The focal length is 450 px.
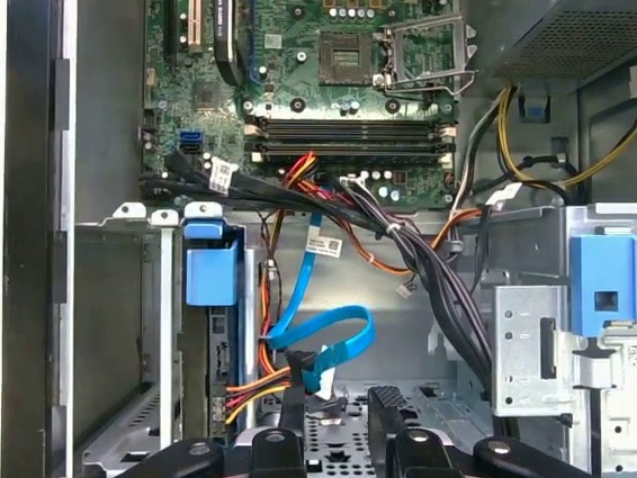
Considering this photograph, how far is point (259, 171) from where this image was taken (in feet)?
1.14

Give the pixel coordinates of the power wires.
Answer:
(248, 388)

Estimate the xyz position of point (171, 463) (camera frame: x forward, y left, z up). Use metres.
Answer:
(0.099, 0.033, -0.050)

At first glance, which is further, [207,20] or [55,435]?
[207,20]

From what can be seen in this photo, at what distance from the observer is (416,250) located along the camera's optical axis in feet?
0.94

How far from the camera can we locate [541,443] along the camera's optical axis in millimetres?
227

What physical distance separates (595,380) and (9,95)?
288mm

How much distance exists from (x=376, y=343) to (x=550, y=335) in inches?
6.84

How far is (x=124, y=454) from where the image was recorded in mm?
215

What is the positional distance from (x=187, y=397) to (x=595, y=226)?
0.679 feet

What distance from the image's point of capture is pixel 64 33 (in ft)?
0.63

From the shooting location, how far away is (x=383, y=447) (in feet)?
0.41

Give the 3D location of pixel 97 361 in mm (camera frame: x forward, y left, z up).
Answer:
(263, 132, -73)

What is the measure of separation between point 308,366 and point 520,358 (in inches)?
4.04

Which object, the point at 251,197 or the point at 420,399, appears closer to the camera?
the point at 251,197

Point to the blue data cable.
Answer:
(324,325)

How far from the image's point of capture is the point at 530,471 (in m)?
0.10

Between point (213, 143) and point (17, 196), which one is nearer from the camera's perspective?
point (17, 196)

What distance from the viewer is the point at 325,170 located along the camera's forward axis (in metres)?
0.34
